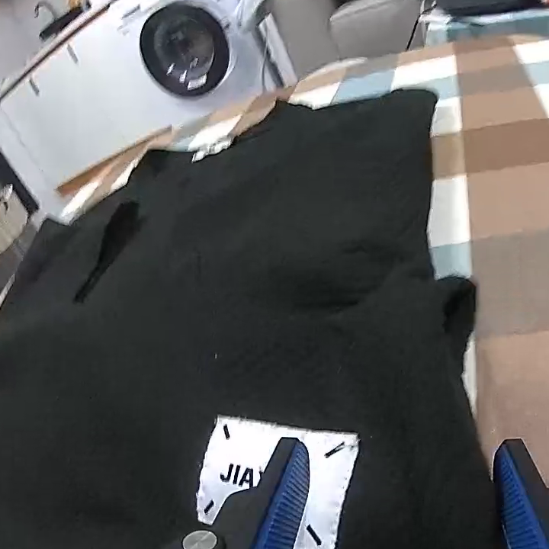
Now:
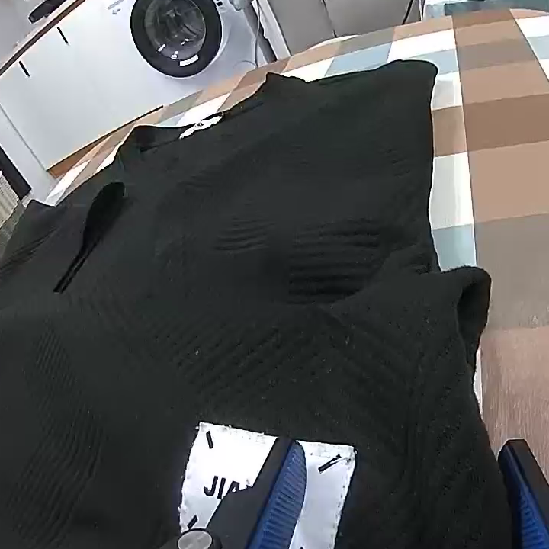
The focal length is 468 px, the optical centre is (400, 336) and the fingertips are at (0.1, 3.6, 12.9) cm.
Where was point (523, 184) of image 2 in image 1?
[516, 203]
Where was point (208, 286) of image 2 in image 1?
[225, 298]
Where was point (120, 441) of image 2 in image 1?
[140, 440]
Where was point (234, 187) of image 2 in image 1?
[247, 208]
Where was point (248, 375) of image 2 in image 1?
[261, 376]
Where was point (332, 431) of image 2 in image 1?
[337, 423]
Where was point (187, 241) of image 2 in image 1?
[201, 257]
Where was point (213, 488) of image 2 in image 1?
[229, 475]
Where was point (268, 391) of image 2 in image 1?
[280, 390]
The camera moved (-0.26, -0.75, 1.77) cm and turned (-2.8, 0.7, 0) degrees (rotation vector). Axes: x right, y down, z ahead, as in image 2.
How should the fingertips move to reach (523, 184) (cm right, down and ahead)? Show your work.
Same point in image 1: (516, 203)
Lens distortion: too large to triangulate
Depth ≈ 24.0 cm
Right of the camera ≈ 6.7 cm
Down from the camera ≈ -8.3 cm
Offset = (right, down, depth) - fingertips = (6.7, -8.3, 24.0) - (0.1, 3.6, 12.9) = (6.6, -11.9, 11.1) cm
Between the fingers? no
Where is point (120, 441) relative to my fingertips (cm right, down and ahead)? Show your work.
Same point in image 1: (140, 440)
Lens distortion: too large to triangulate
Depth ≈ 17.8 cm
Right of the camera ≈ -12.5 cm
Down from the camera ≈ 4.7 cm
Offset = (right, down, depth) - fingertips = (-12.5, 4.7, 17.8) - (0.1, 3.6, 12.9) = (-12.6, 1.1, 4.9) cm
Between the fingers? no
